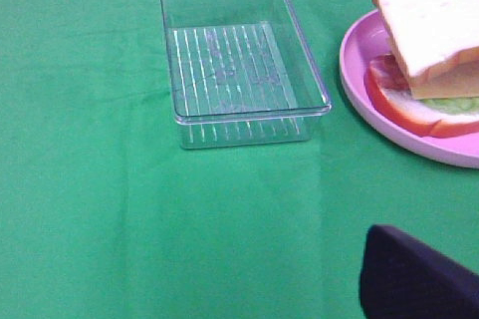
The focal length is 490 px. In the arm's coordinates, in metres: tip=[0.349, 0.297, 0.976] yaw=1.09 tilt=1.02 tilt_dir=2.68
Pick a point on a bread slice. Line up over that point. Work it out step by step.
Bread slice: at (433, 5)
Where the gripper would land: below the picture
Gap right in the picture ≈ 0.230 m
Gap up in the picture ≈ 0.299 m
Picture right, in the arm's axes = (cos(yaw), sin(yaw)) = (cos(1.09), sin(1.09)) = (0.462, 0.887)
Picture up, in the arm's axes = (-sin(yaw), cos(yaw)) = (-0.887, 0.462)
Move = gap right × picture right + gap up × picture up = 0.230 × (0.462, 0.887) + 0.299 × (-0.887, 0.462) = (-0.159, 0.342) m
Target = tip + move = (0.349, 0.297) + (-0.159, 0.342) = (0.190, 0.639) m
Distance to move = √((-0.159)² + 0.342²) = 0.377 m
Lined up before the move (within 0.02 m)? 0.377 ≥ 0.02, so no
